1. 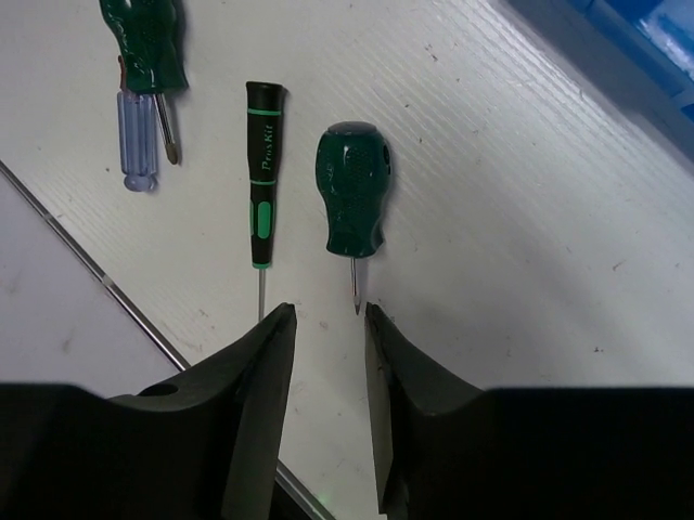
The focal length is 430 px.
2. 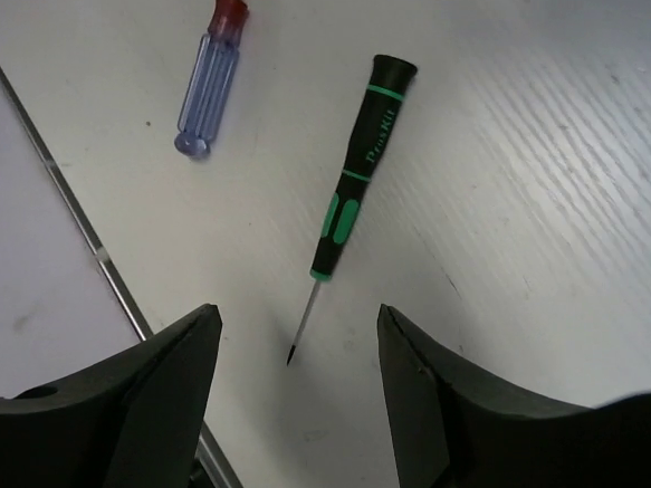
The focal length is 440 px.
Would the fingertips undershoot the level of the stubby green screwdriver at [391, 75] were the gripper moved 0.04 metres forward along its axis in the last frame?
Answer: yep
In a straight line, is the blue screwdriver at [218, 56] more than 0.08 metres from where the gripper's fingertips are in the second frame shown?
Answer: yep
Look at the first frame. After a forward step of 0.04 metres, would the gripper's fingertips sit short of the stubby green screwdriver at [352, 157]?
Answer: yep
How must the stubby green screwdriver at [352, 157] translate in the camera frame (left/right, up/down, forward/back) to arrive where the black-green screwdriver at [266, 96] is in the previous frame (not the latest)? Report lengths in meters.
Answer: 0.041 left; 0.035 up; 0.023 forward
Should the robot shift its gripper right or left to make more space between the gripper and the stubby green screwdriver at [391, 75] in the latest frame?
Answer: left
